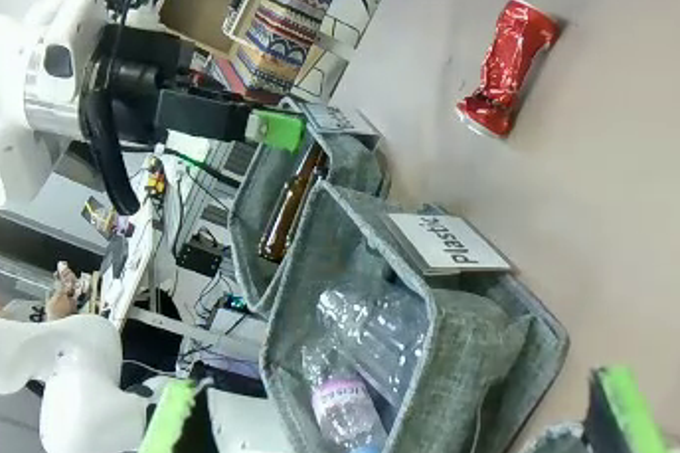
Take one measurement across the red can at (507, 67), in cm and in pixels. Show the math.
True span ≈ 12.1 cm
Edges: (477, 129), (537, 8)
Span in the image = √((537 − 477)² + (129 − 8)²) = 135 px
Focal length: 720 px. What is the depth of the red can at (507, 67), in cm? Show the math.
Depth = focal length × true span / span in the image = 720 × 12.1 / 135 = 64.5 cm
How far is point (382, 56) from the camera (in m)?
0.986
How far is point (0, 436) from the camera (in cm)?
359.9
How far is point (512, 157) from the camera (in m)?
0.630
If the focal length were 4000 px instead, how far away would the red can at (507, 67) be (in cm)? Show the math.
Depth = focal length × true span / span in the image = 4000 × 12.1 / 135 = 358.5 cm
